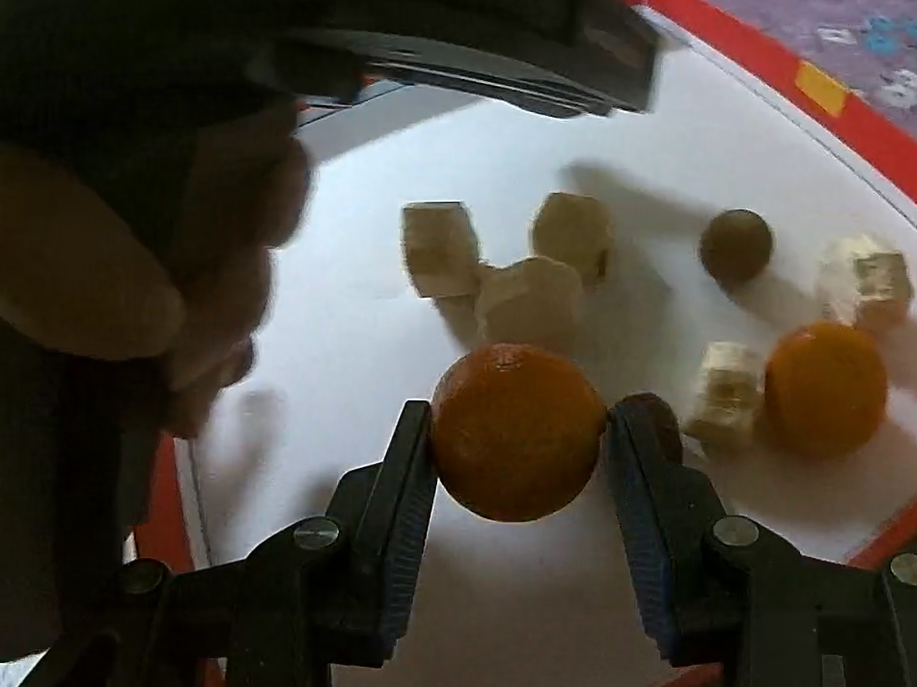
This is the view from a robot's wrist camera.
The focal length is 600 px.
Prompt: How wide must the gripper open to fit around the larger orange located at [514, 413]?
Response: Around 3.2 centimeters.

